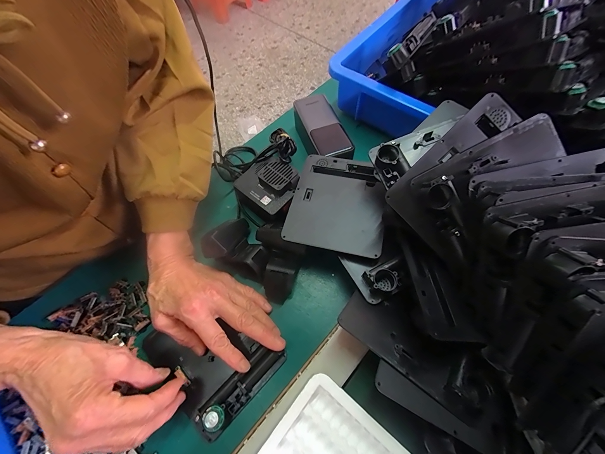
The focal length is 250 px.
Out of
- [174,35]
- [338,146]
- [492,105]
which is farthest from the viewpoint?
[338,146]

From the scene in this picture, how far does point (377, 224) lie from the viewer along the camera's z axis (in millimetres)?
289

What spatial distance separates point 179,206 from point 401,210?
0.813 feet

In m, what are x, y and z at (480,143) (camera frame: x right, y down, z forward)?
(0.158, -0.074, 0.227)

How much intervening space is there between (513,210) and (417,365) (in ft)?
0.485

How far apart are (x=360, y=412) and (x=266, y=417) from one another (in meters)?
0.098

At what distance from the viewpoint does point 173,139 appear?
0.940 ft

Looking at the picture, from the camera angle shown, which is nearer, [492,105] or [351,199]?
[492,105]

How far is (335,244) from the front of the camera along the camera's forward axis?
27.9cm

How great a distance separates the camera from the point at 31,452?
0.249m

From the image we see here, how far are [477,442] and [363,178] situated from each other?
267 millimetres

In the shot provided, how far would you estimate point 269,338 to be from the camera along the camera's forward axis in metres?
0.268

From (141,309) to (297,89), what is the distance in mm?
1748

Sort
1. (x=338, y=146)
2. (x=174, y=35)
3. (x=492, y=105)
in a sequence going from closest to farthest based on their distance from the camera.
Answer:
(x=492, y=105) < (x=174, y=35) < (x=338, y=146)

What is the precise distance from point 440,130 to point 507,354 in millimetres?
223

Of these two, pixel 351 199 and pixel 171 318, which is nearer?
pixel 171 318

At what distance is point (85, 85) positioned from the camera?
7.72 inches

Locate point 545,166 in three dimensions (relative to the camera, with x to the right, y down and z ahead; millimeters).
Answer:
(191, -47, 201)

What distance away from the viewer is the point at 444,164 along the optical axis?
0.755ft

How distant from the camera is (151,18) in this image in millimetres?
220

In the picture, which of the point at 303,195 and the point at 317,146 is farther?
the point at 317,146

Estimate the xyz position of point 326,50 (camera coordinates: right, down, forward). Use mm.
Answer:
(182, -1350, 1947)

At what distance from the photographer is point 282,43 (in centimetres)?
197.5
